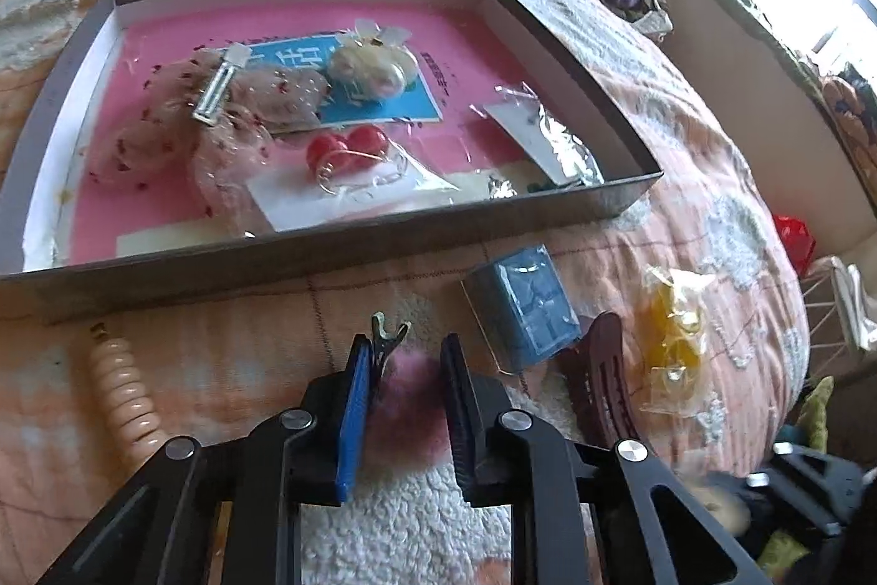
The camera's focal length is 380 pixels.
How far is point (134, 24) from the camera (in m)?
0.182
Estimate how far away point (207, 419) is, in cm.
10.5
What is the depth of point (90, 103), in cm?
14.7
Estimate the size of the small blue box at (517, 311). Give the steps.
Physical size ≈ 3.6 cm
Edges: (481, 328), (564, 290)
Apparent size = √((564 - 481)² + (328 - 290)²) = 91 px
